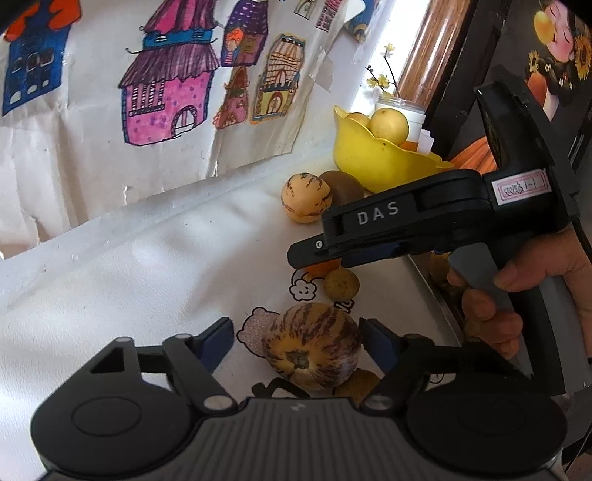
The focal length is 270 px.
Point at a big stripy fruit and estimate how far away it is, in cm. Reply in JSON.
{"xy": [312, 346], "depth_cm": 12.9}
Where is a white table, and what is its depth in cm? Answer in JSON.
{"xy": [147, 281], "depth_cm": 16.7}
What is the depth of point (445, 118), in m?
0.62
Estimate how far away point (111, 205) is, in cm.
14.4
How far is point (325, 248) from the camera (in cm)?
15.6
